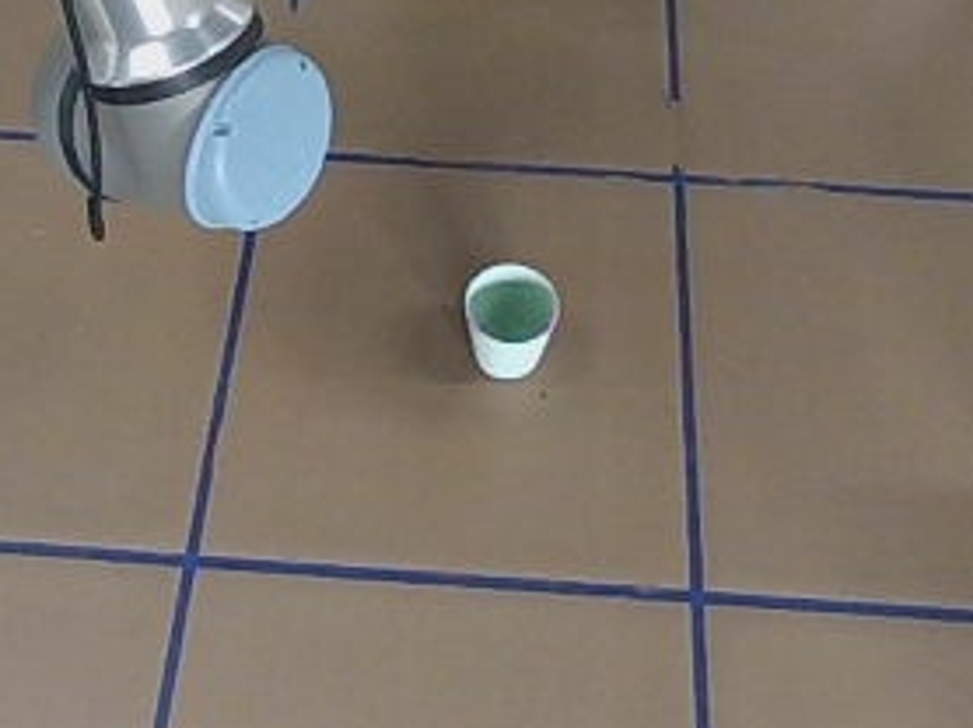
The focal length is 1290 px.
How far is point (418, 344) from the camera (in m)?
1.130
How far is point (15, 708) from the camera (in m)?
0.959
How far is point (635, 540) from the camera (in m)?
1.031
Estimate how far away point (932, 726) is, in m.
0.953
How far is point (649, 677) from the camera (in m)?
0.972
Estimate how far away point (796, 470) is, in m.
1.068
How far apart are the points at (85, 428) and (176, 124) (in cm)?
42.2
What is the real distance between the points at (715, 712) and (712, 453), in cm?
20.7
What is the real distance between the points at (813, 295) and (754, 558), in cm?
25.7
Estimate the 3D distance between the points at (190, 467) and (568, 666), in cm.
34.3
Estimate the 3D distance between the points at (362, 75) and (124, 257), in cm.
30.3
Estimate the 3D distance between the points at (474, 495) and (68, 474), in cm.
33.4
